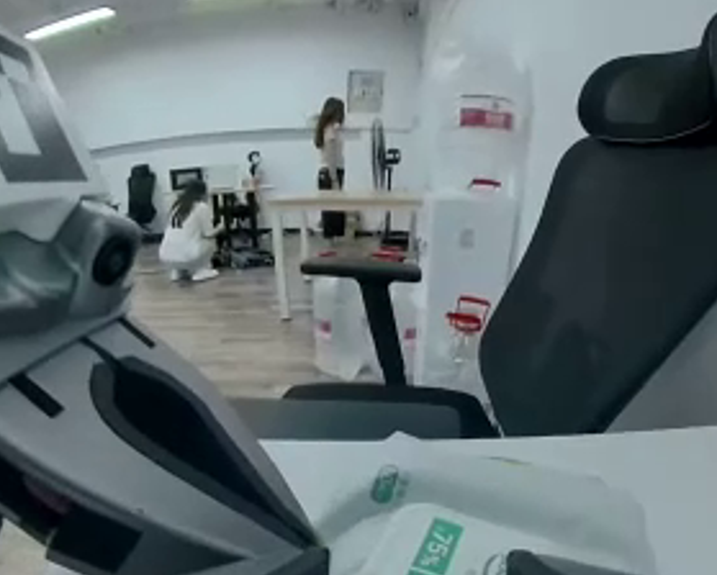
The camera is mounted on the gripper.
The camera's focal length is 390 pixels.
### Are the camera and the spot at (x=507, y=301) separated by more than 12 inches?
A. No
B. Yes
B

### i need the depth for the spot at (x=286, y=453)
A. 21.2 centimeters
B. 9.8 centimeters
A

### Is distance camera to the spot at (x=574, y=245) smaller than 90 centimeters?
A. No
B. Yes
B

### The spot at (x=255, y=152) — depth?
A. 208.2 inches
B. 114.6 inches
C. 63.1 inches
A

